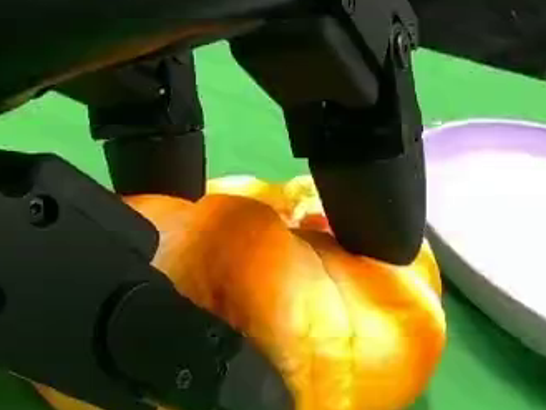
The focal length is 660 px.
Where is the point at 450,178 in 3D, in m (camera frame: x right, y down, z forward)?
(0.079, -0.012, 0.285)

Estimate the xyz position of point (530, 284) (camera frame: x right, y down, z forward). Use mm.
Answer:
(95, 30, 237)

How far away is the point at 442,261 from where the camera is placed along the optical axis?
216 mm

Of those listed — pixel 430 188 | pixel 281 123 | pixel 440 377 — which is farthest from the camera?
pixel 281 123

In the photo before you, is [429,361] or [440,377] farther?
[440,377]

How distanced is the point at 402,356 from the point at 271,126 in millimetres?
200

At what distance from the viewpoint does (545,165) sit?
1.041 feet

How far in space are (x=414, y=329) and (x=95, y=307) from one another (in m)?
0.076

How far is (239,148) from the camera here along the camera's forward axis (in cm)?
29.8

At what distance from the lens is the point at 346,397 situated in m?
0.131

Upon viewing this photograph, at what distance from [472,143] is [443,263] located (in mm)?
109

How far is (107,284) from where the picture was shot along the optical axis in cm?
9.3

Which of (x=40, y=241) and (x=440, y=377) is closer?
(x=40, y=241)

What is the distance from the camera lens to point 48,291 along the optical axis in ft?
0.286

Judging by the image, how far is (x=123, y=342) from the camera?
92 millimetres

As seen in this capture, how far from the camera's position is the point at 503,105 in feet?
1.406

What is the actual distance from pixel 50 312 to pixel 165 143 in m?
0.069

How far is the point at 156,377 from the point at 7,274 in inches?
1.04

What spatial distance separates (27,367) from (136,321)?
15 millimetres

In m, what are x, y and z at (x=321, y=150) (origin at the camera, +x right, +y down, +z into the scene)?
(0.010, -0.011, 0.136)

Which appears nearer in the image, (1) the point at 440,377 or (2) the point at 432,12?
(1) the point at 440,377

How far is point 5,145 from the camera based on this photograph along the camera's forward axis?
255 mm

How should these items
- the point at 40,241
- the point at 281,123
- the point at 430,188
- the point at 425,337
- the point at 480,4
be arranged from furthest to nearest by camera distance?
1. the point at 480,4
2. the point at 281,123
3. the point at 430,188
4. the point at 425,337
5. the point at 40,241
